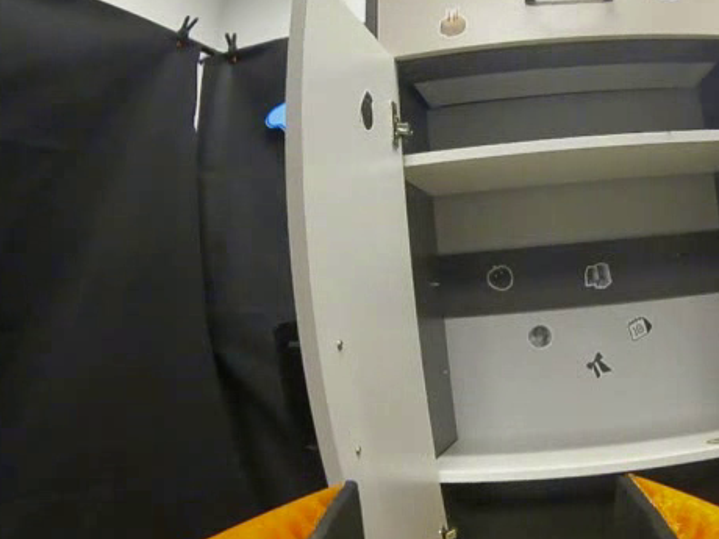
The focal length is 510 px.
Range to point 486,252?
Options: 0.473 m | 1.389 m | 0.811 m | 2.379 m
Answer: 0.811 m
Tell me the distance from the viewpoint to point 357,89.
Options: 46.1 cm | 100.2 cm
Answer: 46.1 cm
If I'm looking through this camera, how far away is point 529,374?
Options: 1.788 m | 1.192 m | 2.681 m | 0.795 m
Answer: 0.795 m
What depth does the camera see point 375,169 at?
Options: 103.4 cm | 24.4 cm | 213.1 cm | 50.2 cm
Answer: 50.2 cm
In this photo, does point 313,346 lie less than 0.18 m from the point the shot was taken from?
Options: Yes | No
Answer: No
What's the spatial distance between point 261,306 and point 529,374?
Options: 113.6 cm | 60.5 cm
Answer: 60.5 cm
